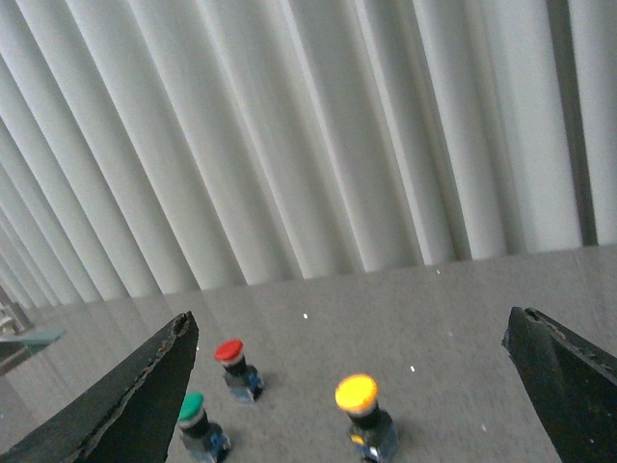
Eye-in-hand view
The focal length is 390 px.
I'd like the distance from the camera to the yellow button at (357, 391). Use inches.
13.0 inches

Could you estimate how far the surface at (118, 69) is from the camera? Use inches.
28.4 inches

Find which of the surface at (178, 148) and the surface at (427, 285) lies farther from the camera.
the surface at (178, 148)

How far would I have to move to get from the surface at (151, 374) to the surface at (43, 168) in a straight line? Use inches.
41.3 inches

Say the depth of the surface at (334, 179). Use inches.
28.4 inches

is the surface at (43, 168) behind the surface at (462, 48) depth-wise
yes

